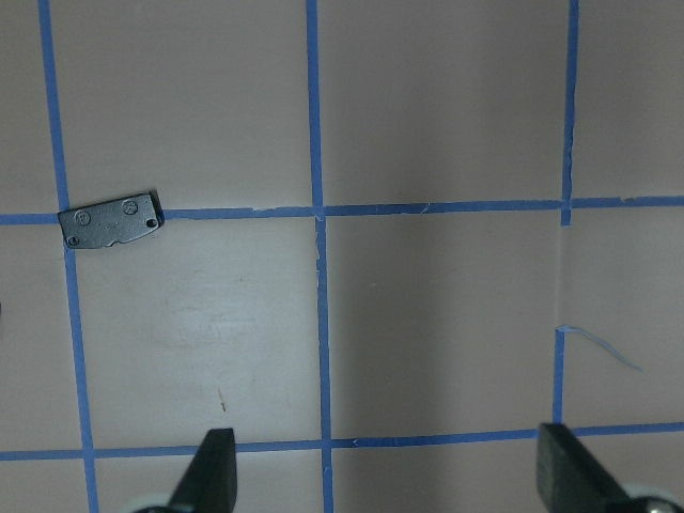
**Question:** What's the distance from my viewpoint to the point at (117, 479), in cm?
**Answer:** 50.6 cm

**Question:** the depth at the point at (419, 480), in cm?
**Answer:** 52.0 cm

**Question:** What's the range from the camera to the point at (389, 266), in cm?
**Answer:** 48.8 cm

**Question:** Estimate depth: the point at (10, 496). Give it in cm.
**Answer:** 50.4 cm

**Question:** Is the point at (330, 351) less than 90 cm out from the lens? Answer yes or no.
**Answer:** yes

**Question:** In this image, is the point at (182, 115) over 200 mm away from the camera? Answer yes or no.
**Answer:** yes

